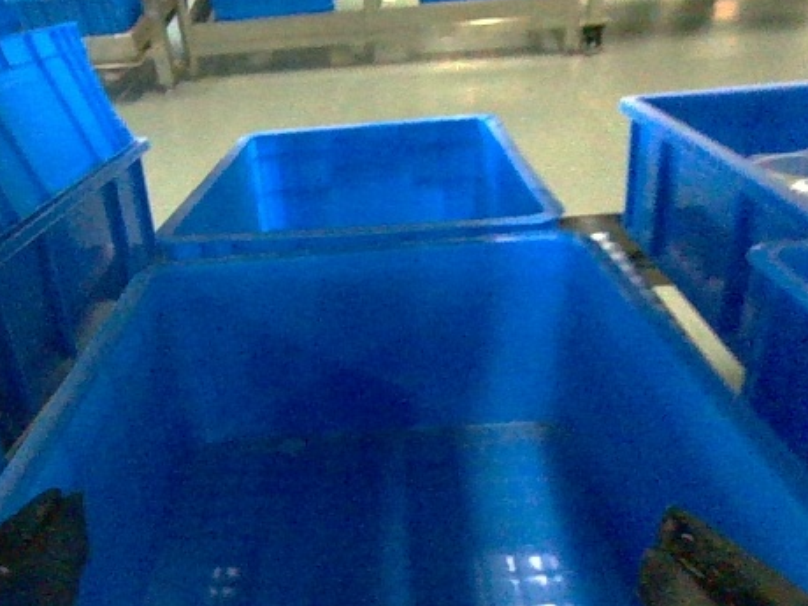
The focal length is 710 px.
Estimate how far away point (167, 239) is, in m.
0.563
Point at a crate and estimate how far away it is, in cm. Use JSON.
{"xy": [443, 176], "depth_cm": 90.1}
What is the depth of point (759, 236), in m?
0.562
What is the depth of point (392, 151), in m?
0.897
